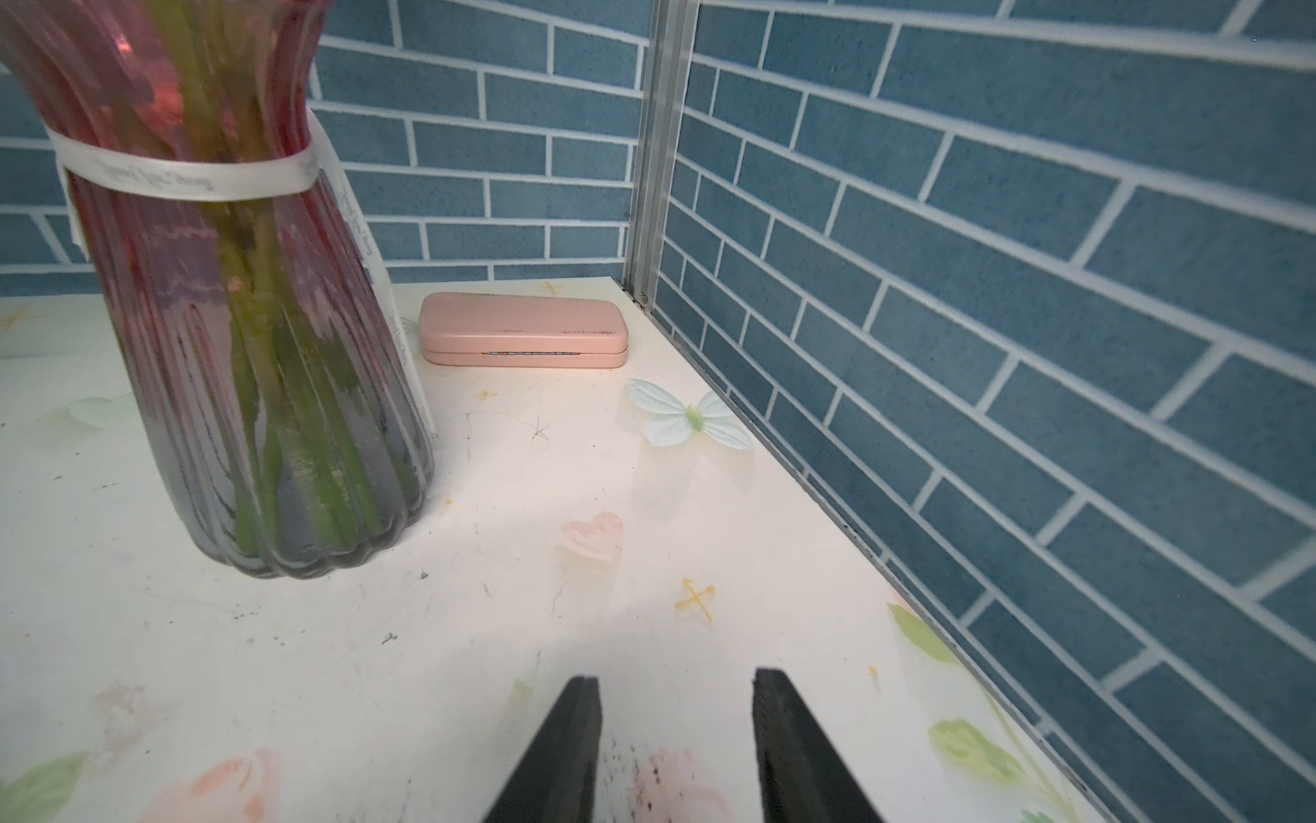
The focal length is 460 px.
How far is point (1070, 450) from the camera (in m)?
0.24
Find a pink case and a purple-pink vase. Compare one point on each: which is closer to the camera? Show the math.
Pink case: pixel (523, 330), depth ≈ 38.3 cm
Purple-pink vase: pixel (236, 356), depth ≈ 16.4 cm
Compare the depths: 16.4 < 38.3
Answer: purple-pink vase
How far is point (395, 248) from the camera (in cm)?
45.5
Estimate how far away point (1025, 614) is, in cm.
27.0
